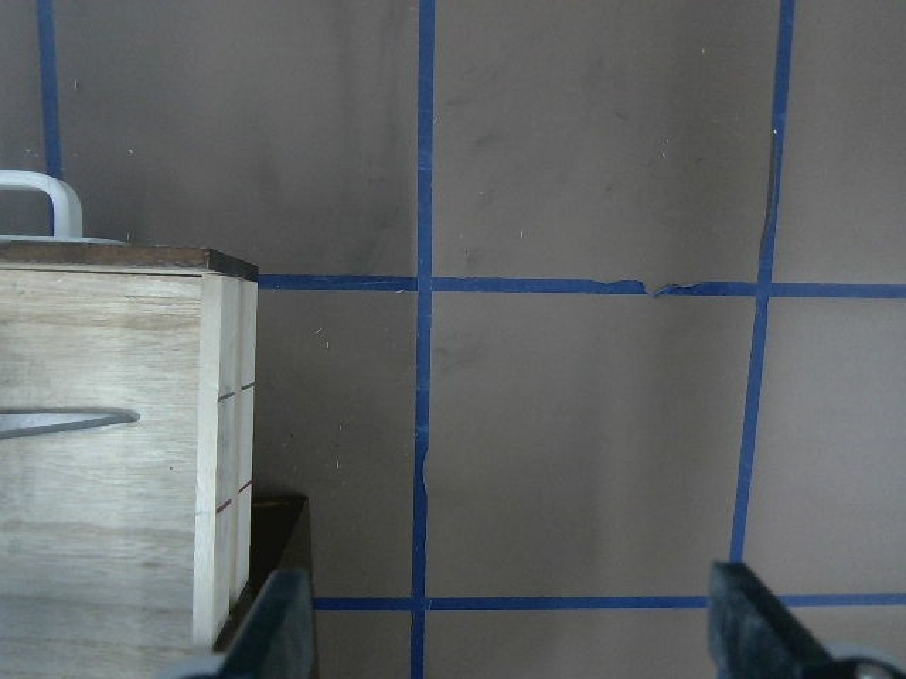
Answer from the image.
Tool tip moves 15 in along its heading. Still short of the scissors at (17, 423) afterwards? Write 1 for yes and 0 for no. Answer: 0
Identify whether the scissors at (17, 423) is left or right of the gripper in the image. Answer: That's left.
